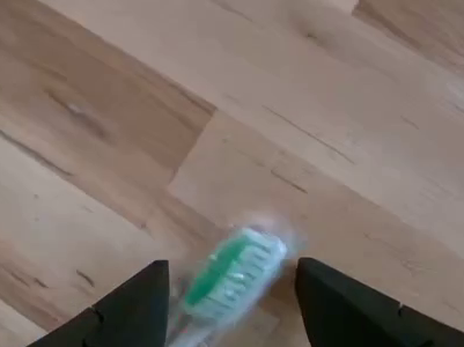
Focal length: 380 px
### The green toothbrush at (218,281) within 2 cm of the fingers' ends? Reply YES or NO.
YES.

